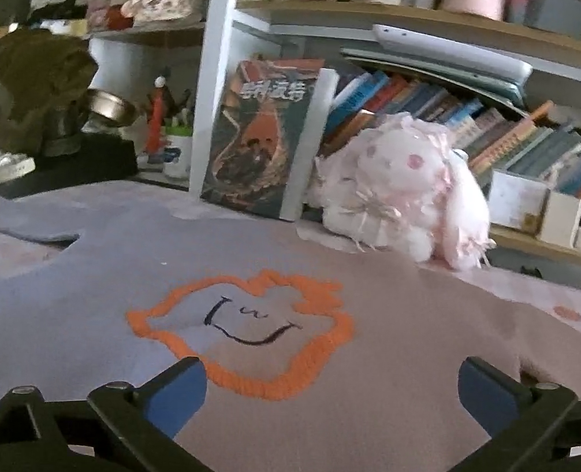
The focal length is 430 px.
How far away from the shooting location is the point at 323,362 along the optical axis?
10.25 inches

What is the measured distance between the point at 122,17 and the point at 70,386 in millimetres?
854

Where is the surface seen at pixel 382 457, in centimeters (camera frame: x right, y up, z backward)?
(4.2, -10.4, -18.1)

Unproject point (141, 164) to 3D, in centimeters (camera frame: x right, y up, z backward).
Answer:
(-31.2, 15.0, -85.5)

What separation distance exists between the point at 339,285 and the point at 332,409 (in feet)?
0.574

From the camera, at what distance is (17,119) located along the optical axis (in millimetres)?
644

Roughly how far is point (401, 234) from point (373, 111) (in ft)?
0.826

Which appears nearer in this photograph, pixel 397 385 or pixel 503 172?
pixel 397 385

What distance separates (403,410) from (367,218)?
0.328 meters

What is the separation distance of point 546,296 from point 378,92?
1.303 feet

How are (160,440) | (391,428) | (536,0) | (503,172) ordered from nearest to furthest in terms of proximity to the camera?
(160,440) → (391,428) → (536,0) → (503,172)

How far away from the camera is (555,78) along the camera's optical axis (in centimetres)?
59.0

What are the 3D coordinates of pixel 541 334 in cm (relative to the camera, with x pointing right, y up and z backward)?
(21.6, -8.4, -32.1)

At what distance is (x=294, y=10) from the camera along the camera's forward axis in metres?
0.612

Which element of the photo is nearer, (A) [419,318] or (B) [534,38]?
(A) [419,318]

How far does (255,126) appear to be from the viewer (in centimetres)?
62.2

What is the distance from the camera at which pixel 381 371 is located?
0.831 feet

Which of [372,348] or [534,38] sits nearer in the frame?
[372,348]

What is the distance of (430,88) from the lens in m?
0.608

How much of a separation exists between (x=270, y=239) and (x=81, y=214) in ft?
0.882

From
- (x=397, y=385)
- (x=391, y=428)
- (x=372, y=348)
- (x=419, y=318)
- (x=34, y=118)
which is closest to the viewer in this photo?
(x=391, y=428)

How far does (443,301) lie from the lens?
36.8 cm

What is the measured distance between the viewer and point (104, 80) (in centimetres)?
92.4
